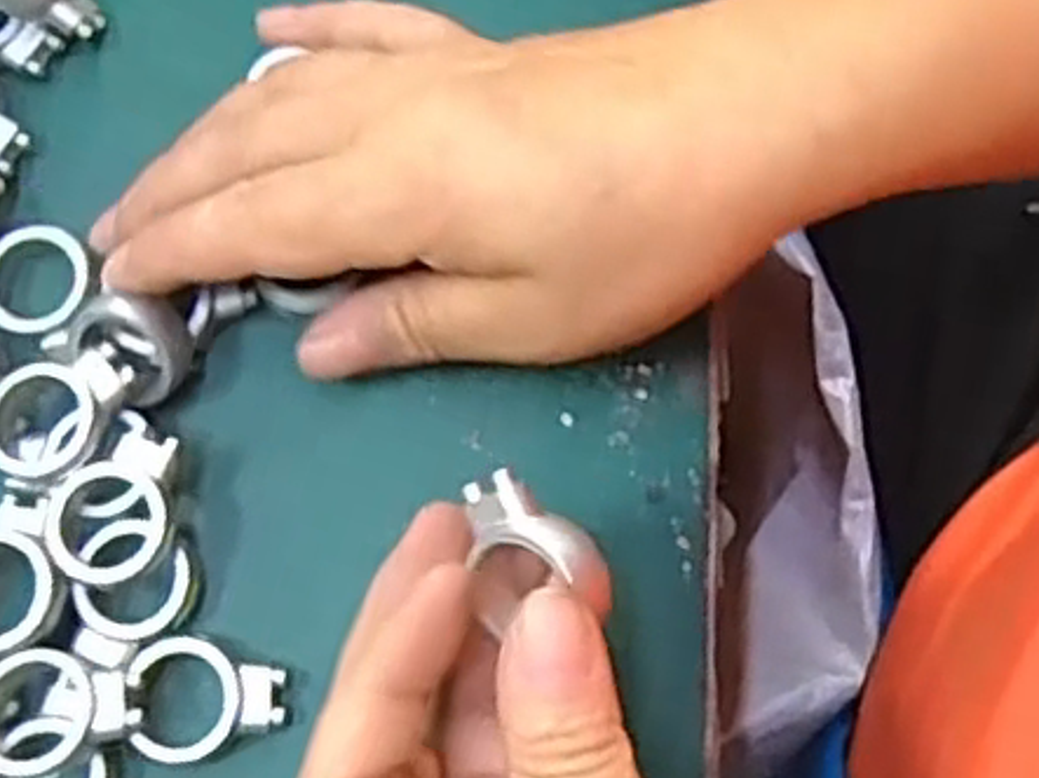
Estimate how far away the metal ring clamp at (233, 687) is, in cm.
28.0
